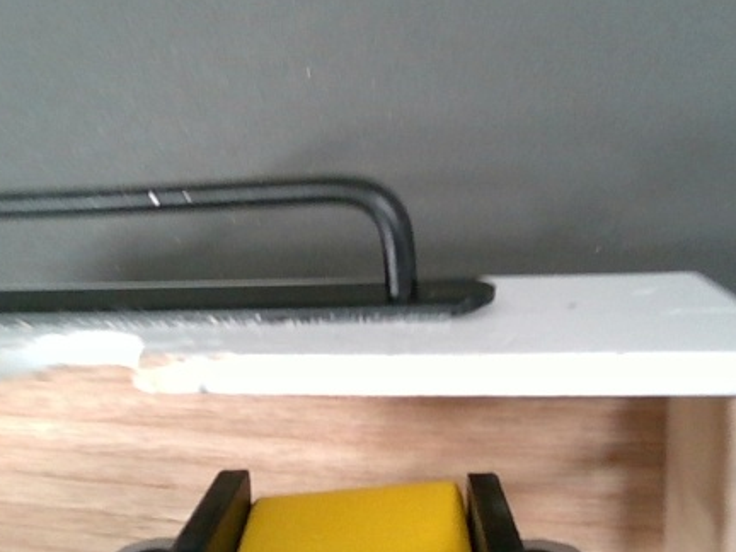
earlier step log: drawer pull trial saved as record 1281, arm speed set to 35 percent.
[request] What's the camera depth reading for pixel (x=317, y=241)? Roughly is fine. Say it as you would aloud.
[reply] Thirty-two centimetres.
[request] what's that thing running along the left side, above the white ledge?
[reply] it's a black bar-shaped handle on a flat black base.
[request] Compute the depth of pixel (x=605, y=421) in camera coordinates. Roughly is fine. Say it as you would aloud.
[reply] Nineteen centimetres.
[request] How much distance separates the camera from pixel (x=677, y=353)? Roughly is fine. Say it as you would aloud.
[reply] Thirteen centimetres.
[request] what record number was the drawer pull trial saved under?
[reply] it was saved as record 1281.
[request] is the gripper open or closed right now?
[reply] its two dark fingers are apart, with a yellow object between them.
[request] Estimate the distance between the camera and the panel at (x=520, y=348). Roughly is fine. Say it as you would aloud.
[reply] Fourteen centimetres.
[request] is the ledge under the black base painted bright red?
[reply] no, it's white
